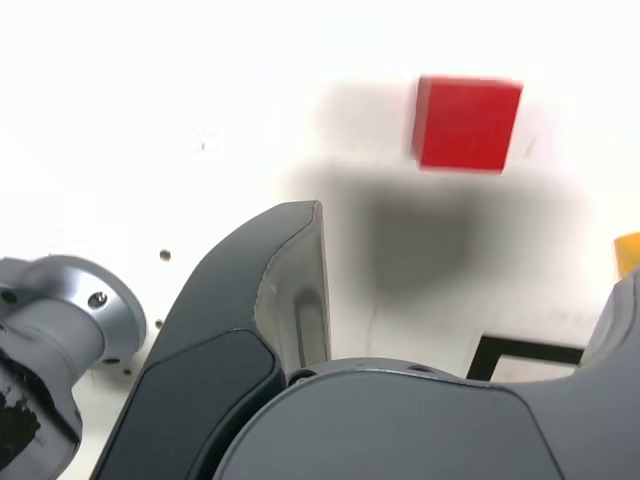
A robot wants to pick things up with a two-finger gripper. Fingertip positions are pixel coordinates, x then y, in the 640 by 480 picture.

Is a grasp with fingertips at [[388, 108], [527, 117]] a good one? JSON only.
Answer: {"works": true}

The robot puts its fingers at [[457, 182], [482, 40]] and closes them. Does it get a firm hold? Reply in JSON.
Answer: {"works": true}

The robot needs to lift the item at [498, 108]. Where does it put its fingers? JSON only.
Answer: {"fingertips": [[399, 167], [516, 56]]}

